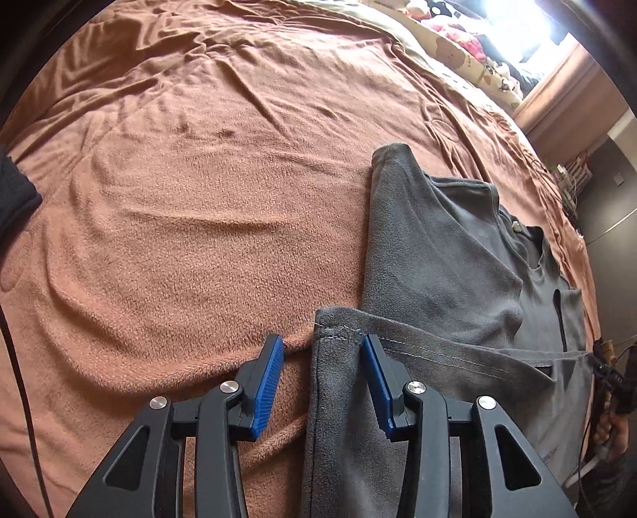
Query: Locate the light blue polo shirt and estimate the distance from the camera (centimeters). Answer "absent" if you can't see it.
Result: absent
Query: camera to the point at (456, 190) distance pls
Result: Around 23.2 centimetres.
Query: Looking at this photo, is the brown blanket at (198, 191) or the point at (354, 161) farther from where the picture was taken? Answer "absent" if you can't see it.
Result: The point at (354, 161) is deeper.
Query: From the camera's point of view, which is nearer: the point at (125, 197) or the grey shirt at (433, 247)? Answer "absent" if you can't see it.
Result: The point at (125, 197) is closer to the camera.
